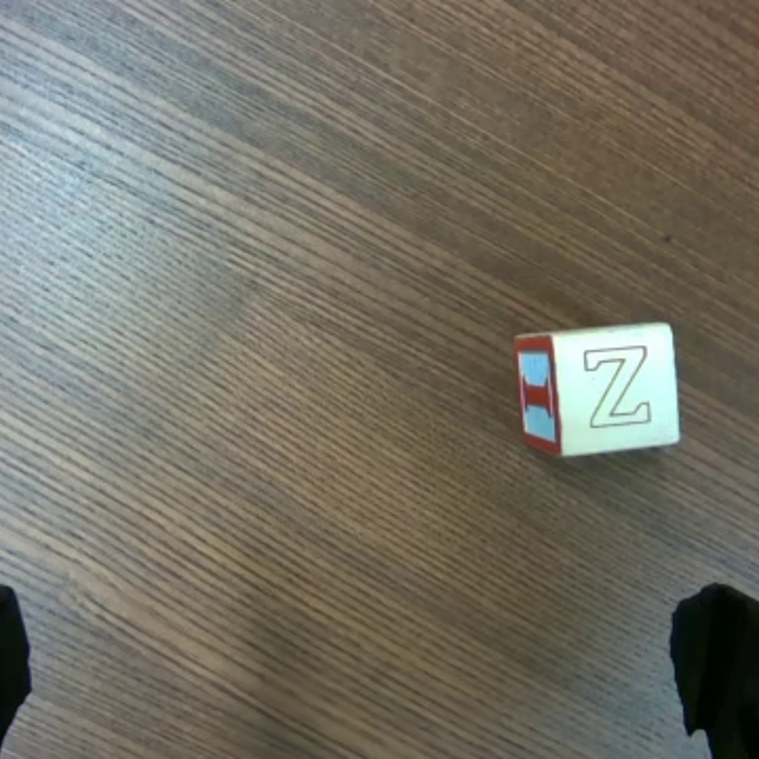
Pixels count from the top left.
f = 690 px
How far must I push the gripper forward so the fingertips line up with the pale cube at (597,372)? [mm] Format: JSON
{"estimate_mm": 77}
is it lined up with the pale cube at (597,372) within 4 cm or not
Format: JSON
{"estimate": false}
